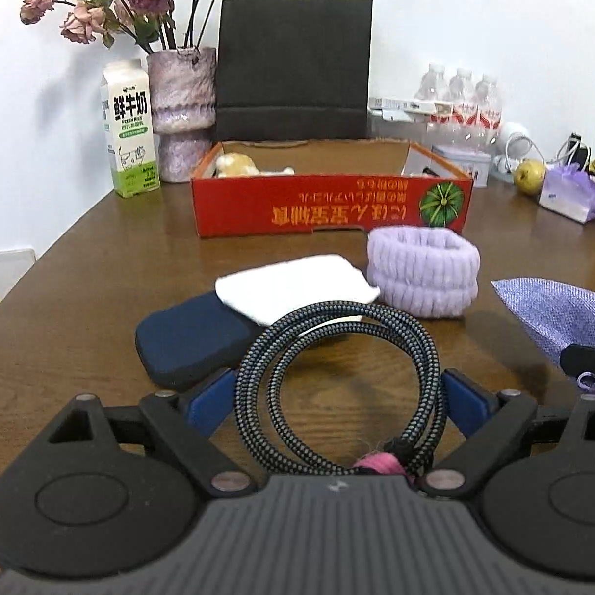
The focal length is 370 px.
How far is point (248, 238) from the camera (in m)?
0.398
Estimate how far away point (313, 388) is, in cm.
22.3
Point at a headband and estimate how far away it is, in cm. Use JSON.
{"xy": [422, 271], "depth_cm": 26.1}
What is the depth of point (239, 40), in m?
0.482
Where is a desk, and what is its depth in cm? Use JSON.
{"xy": [96, 311], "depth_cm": 27.4}
